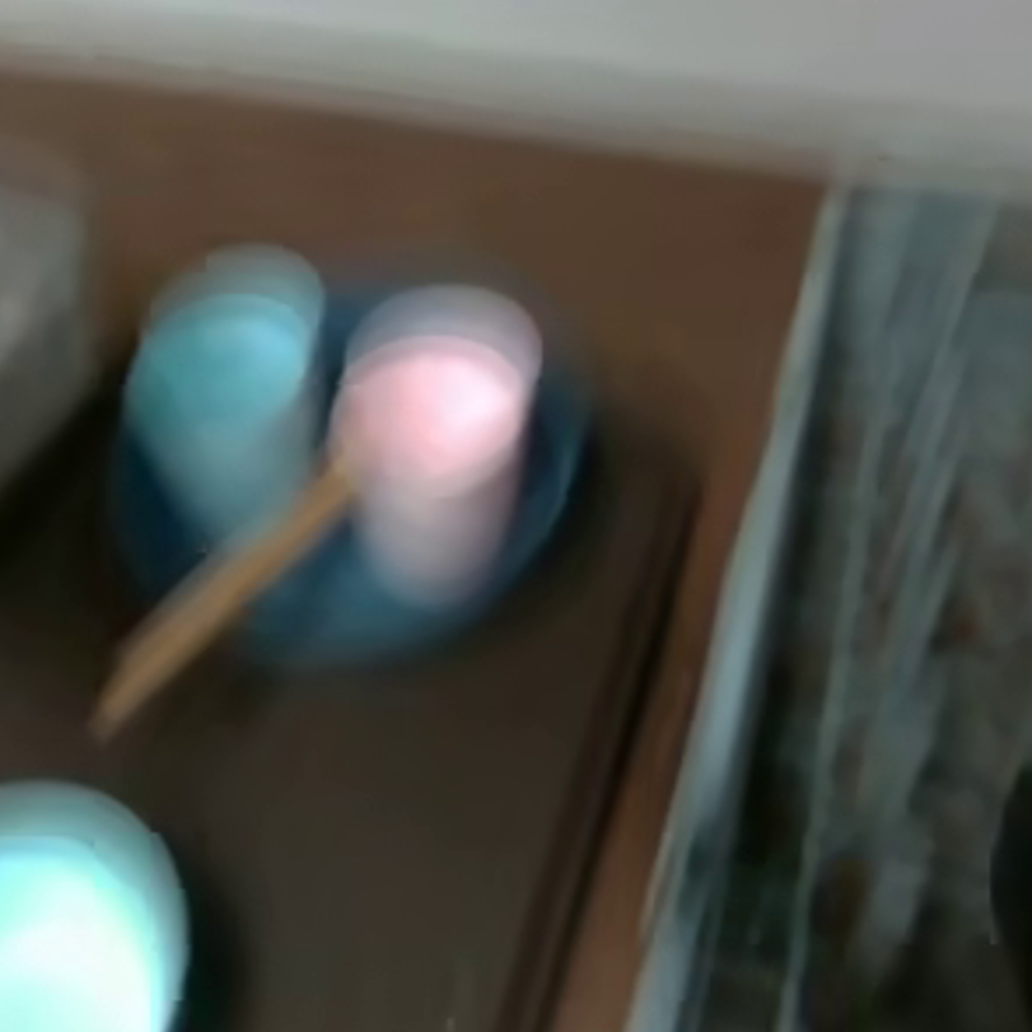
The width of the pink cup located at <442, 362> is seven centimetres.
